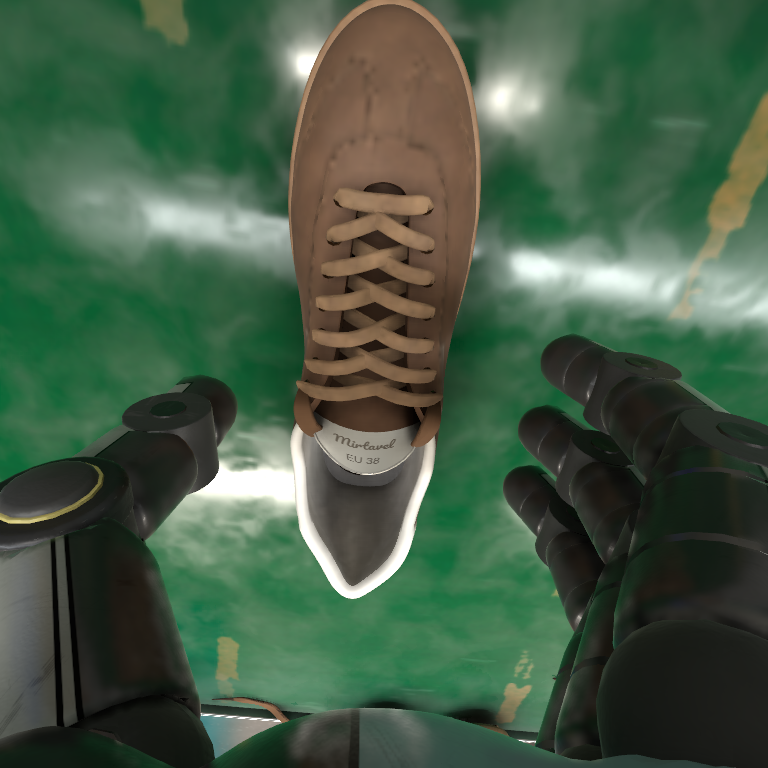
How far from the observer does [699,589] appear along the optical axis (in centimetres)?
4.7

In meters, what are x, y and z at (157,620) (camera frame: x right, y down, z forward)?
(-0.040, 0.042, 0.070)

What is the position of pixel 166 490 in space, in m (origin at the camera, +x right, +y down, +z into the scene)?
(-0.060, 0.029, 0.107)

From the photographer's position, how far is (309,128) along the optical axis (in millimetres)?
160

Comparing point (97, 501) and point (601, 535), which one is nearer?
point (97, 501)

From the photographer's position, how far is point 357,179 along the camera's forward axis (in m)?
0.154

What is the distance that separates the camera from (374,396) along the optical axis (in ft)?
0.550

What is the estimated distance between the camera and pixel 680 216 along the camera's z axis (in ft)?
0.687

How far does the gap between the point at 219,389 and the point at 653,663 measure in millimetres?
142

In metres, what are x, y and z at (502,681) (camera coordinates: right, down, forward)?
(0.121, 0.303, 0.398)

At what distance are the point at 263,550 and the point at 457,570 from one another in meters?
0.162

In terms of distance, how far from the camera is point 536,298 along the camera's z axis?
22.9 centimetres

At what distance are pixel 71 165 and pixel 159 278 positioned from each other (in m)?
0.065

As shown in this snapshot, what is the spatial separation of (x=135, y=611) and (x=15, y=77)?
0.257 metres

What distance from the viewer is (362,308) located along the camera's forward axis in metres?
0.165

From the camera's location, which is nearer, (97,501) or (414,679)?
(97,501)

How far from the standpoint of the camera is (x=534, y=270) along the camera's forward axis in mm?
222

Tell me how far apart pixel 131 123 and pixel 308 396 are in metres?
0.167

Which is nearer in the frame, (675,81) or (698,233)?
(675,81)

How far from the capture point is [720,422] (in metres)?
0.085

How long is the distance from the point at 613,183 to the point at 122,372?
1.011 feet

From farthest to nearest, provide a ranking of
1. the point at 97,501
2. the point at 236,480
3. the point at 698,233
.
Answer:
the point at 236,480 → the point at 698,233 → the point at 97,501

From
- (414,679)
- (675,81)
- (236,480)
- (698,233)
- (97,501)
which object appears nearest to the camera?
(97,501)
